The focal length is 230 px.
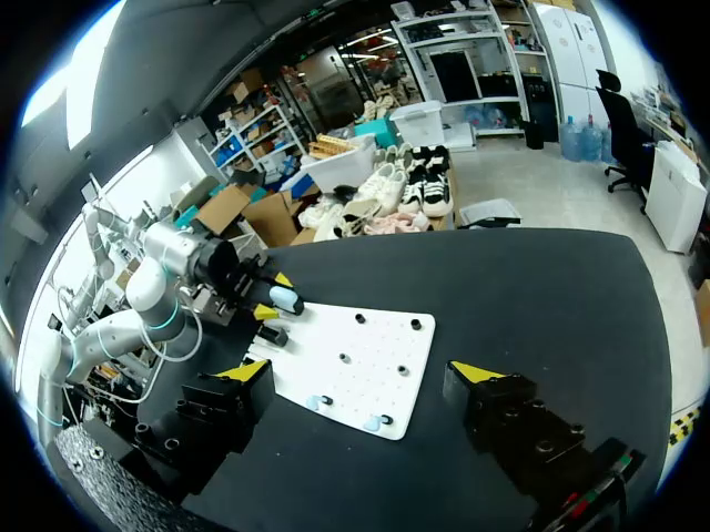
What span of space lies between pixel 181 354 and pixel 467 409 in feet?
2.251

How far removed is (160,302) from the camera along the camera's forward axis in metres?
0.320

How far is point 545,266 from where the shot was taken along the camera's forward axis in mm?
259

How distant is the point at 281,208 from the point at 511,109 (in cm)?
280.5

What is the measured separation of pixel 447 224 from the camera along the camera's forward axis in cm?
86.8

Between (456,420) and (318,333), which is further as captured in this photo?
(318,333)

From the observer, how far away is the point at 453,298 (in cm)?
29.7

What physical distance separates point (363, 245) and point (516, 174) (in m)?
2.048

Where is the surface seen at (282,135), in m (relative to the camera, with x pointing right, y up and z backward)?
(-1.243, 2.283, -3.095)

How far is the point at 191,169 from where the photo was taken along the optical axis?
3.540m

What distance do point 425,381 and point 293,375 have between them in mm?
183

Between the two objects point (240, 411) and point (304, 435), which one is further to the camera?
point (304, 435)

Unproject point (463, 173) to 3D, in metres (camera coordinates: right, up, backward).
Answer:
(0.998, 1.017, -1.950)

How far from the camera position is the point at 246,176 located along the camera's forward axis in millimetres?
3600

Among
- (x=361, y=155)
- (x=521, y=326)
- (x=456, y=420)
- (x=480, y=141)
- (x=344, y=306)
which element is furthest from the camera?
(x=480, y=141)

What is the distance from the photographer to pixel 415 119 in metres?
1.065

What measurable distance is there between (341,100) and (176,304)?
14.139ft

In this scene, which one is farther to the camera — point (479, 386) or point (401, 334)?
point (401, 334)

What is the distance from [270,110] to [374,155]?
2.717 metres

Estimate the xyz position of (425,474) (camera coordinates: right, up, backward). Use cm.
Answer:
(6.6, -20.0, -16.8)

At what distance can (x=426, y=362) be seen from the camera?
254 millimetres

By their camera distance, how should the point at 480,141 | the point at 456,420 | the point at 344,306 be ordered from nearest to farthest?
1. the point at 456,420
2. the point at 344,306
3. the point at 480,141

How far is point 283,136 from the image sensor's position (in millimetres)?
3105
